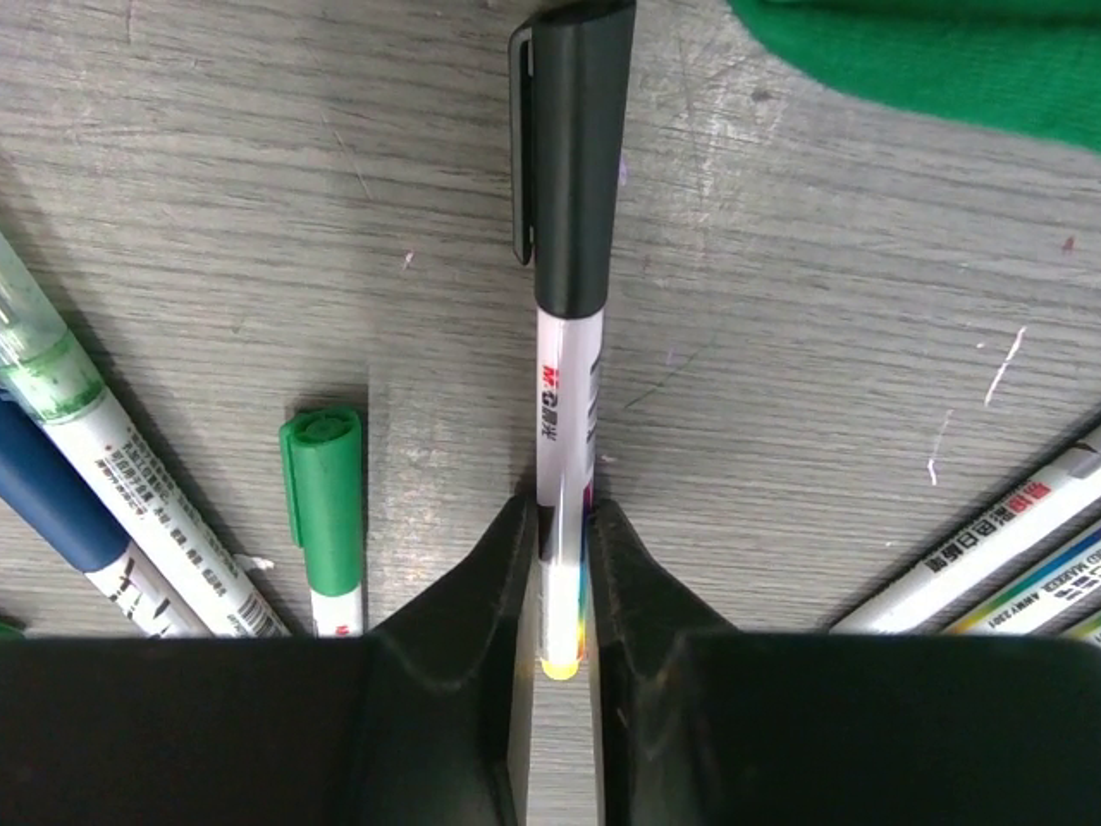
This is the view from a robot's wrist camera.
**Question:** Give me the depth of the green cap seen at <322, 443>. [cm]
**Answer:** around 12.2 cm

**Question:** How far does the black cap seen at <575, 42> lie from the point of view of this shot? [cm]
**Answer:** around 8.4 cm

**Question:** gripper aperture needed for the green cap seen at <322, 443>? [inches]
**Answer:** around 0.5 in

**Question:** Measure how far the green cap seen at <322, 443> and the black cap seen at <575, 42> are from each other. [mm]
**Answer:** around 73 mm

